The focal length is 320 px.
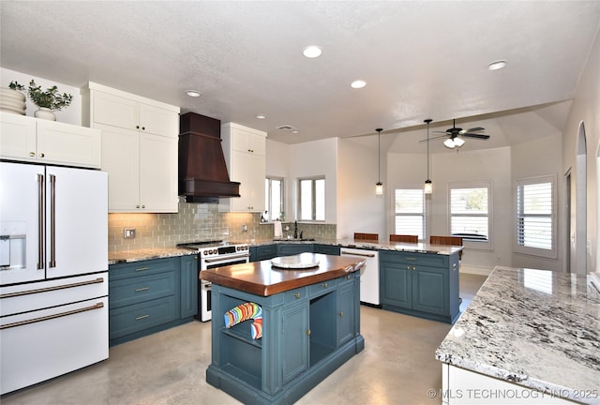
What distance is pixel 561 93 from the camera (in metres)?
3.52

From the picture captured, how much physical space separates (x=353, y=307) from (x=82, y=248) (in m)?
2.55

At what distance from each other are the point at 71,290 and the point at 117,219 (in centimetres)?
126

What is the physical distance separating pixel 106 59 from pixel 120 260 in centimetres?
191

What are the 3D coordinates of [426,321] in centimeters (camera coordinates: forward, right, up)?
(407, 162, -152)

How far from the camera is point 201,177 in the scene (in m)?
4.26

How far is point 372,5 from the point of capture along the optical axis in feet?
6.58

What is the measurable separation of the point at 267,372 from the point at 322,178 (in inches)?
159

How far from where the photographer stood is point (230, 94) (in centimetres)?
356

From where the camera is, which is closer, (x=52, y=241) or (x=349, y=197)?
(x=52, y=241)

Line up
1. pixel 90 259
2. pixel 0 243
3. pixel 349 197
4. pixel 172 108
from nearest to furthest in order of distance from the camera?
pixel 0 243
pixel 90 259
pixel 172 108
pixel 349 197

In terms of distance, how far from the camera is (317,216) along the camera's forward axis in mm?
5969

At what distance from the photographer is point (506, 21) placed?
85.3 inches

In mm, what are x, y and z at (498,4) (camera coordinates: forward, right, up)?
(1994, 1248, 1248)

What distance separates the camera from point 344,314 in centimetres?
300

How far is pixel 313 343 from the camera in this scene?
9.81 ft

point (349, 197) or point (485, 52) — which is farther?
point (349, 197)

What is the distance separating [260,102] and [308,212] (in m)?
2.71

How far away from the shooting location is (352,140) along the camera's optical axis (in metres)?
6.03

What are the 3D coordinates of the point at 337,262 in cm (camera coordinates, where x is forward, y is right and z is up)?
(302, 35, -58)

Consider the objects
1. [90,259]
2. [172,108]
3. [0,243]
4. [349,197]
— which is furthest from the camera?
[349,197]

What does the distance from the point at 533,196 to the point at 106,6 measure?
22.9 ft

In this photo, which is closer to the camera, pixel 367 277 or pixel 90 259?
pixel 90 259
